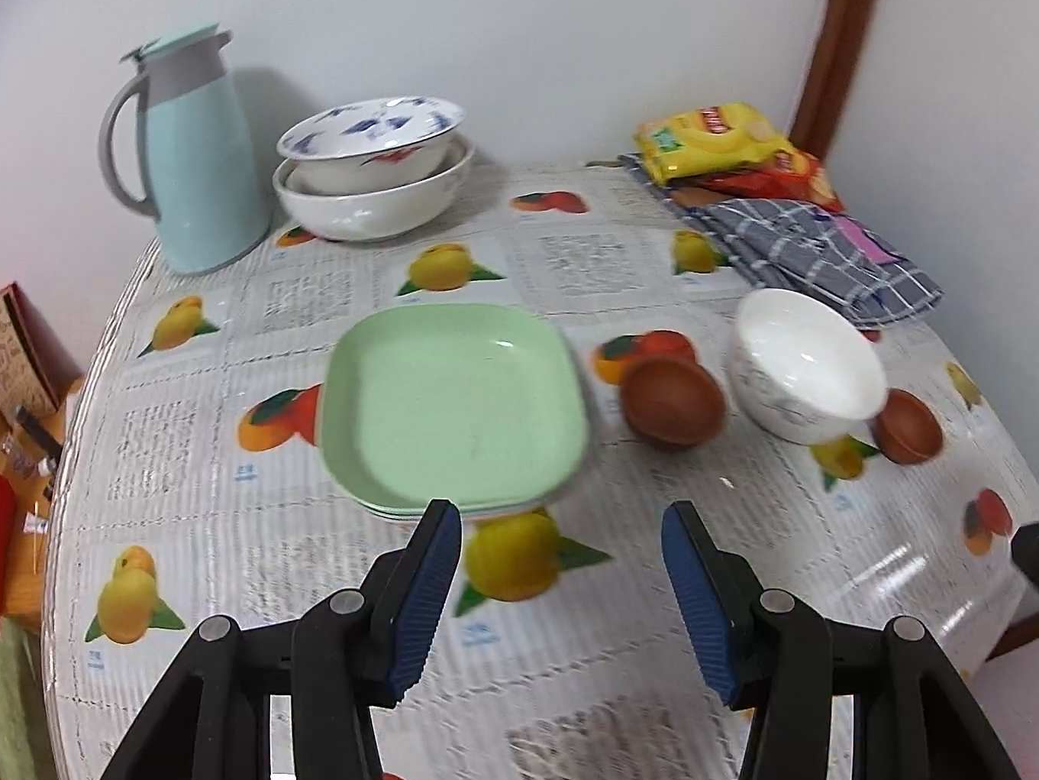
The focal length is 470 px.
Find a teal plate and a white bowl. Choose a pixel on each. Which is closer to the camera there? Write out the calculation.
Teal plate: at (460, 403), depth ≈ 27.8 cm
White bowl: at (808, 376), depth ≈ 33.3 cm
Compare the depths: 27.8 < 33.3
Closer to the camera: teal plate
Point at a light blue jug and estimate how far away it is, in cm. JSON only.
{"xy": [206, 200], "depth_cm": 31.2}
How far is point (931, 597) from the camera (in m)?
0.231
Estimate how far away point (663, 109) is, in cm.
56.7
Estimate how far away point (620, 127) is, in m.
0.569
